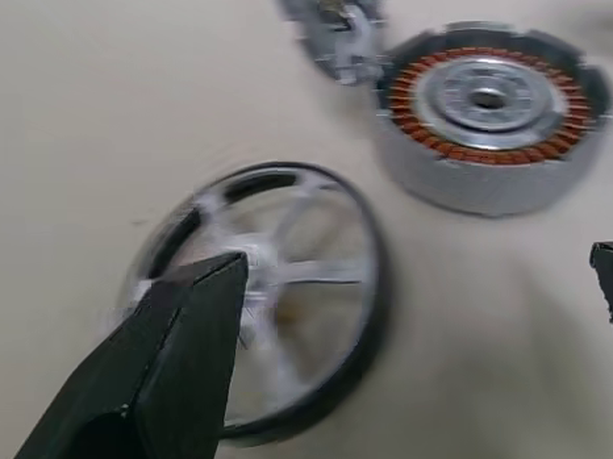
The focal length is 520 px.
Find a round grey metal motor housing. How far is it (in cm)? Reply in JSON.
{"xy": [495, 113], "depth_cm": 18.8}
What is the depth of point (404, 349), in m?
0.153
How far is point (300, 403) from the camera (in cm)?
12.3
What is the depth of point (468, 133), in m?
0.182
